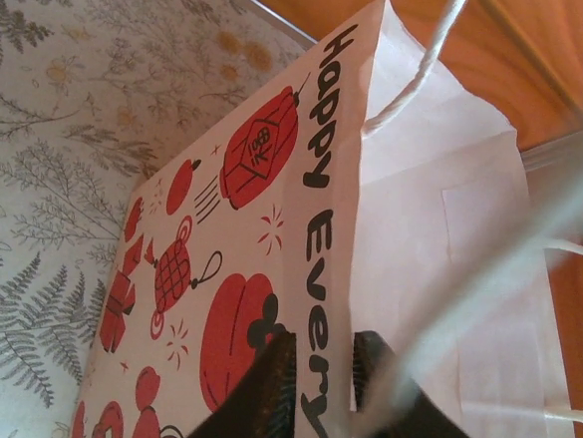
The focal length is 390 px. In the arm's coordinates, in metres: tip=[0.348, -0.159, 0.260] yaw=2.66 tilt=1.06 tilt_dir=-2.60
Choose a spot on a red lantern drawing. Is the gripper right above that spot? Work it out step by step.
Red lantern drawing: at (173, 280)
Where the gripper would land: (79, 360)
Gap right in the image ≈ 0.011 m
Gap up in the image ≈ 0.039 m
Image right, in the arm's axes = (cos(yaw), sin(yaw)) = (cos(2.66), sin(2.66)) = (-0.886, 0.463)
Image up, in the arm's axes = (-sin(yaw), cos(yaw)) = (-0.463, -0.886)
Move = gap right · image right + gap up · image up = 0.011 · (-0.886, 0.463) + 0.039 · (-0.463, -0.886) = (-0.028, -0.029) m
Target = tip + move = (0.348, -0.159) + (-0.028, -0.029) = (0.320, -0.188) m
Length of the move = √((-0.028)² + (-0.029)²) = 0.040 m
Lined up (within 0.02 m)? 0.040 ≥ 0.02, so no
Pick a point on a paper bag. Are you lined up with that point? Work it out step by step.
Paper bag: at (244, 257)
Where the gripper would land: (79, 360)
Gap right in the image ≈ 0.013 m
Gap up in the image ≈ 0.037 m
Image right, in the arm's axes = (cos(yaw), sin(yaw)) = (cos(2.66), sin(2.66)) = (-0.886, 0.463)
Image up, in the arm's axes = (-sin(yaw), cos(yaw)) = (-0.463, -0.886)
Move = gap right · image right + gap up · image up = 0.013 · (-0.886, 0.463) + 0.037 · (-0.463, -0.886) = (-0.029, -0.027) m
Target = tip + move = (0.348, -0.159) + (-0.029, -0.027) = (0.319, -0.186) m
Length of the move = √((-0.029)² + (-0.027)²) = 0.040 m
Lined up (within 0.02 m)? 0.040 ≥ 0.02, so no
